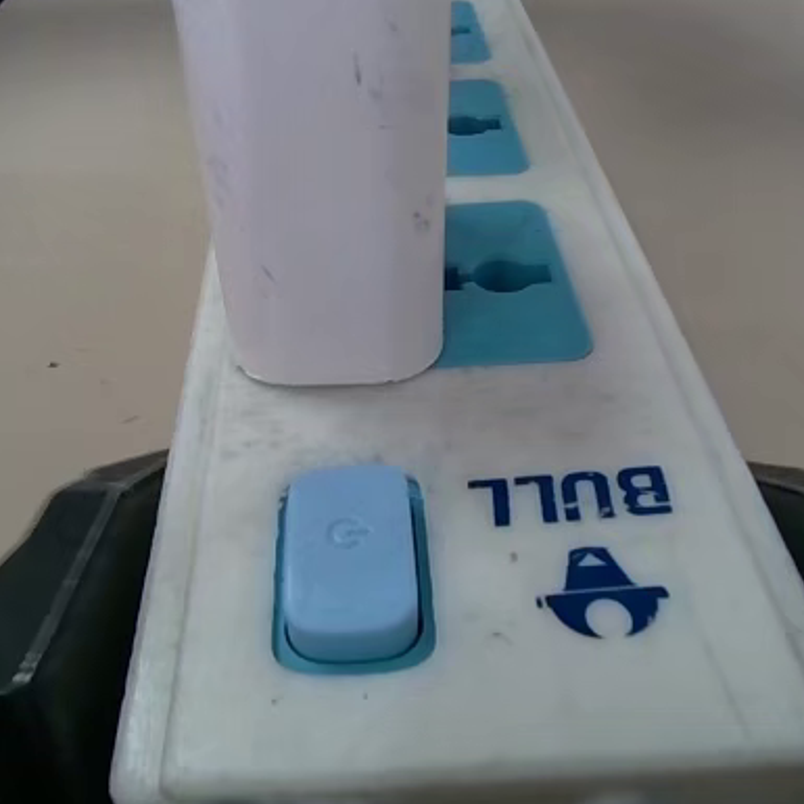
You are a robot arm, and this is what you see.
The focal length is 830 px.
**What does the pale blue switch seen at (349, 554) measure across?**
roughly 1.1 cm

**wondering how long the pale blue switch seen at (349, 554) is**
Roughly 1.7 cm.

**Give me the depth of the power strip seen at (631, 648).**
Its depth is about 6.4 cm.

